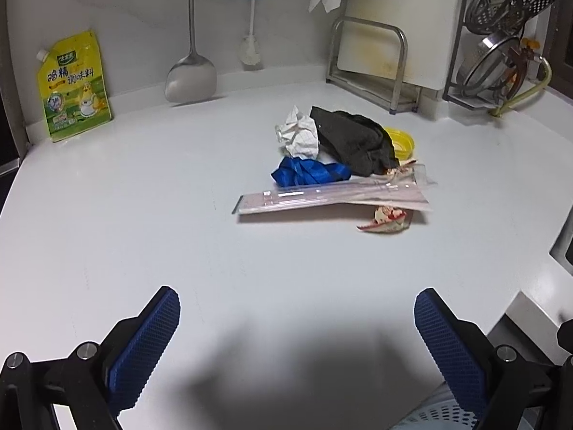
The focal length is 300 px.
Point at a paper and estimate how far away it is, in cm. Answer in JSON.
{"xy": [298, 137], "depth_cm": 32.6}
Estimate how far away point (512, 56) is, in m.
0.401
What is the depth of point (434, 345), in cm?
9.0
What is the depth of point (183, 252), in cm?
23.4
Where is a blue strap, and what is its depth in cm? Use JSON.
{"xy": [293, 173], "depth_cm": 29.6}
